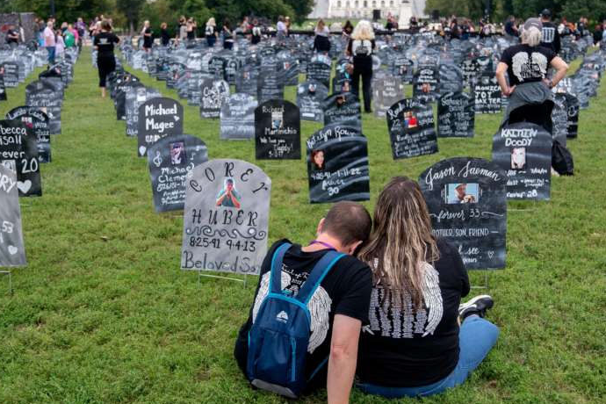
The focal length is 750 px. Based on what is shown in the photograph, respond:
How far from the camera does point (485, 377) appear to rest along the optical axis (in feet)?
15.7

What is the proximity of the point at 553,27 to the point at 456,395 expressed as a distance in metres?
14.9

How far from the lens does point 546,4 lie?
77.4m

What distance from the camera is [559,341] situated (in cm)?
523

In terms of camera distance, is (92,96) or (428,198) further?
(92,96)

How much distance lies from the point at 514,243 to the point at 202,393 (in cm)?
384

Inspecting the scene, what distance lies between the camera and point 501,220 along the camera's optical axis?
5932mm

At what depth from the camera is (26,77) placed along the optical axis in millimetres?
26058

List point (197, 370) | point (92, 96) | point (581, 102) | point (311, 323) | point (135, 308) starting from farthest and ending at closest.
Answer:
point (92, 96), point (581, 102), point (135, 308), point (197, 370), point (311, 323)

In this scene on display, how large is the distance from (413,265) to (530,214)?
4578 millimetres

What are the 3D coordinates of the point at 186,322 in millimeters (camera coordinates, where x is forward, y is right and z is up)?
(5636, -856, -892)

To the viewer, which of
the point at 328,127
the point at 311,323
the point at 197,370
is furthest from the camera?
the point at 328,127

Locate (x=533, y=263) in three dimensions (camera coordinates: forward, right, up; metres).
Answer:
(6.73, 2.09, -0.56)

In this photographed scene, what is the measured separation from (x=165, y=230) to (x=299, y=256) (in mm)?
4058

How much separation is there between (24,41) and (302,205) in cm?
3480

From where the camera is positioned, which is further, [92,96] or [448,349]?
[92,96]

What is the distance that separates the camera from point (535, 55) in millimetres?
8614

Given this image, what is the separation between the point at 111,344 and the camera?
17.4 ft

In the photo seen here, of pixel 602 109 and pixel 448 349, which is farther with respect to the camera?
pixel 602 109

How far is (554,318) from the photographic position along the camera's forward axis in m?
5.61

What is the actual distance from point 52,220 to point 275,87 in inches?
409

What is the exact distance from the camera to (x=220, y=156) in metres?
11.9

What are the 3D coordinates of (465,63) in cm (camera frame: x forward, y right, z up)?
(2041, 449, 381)
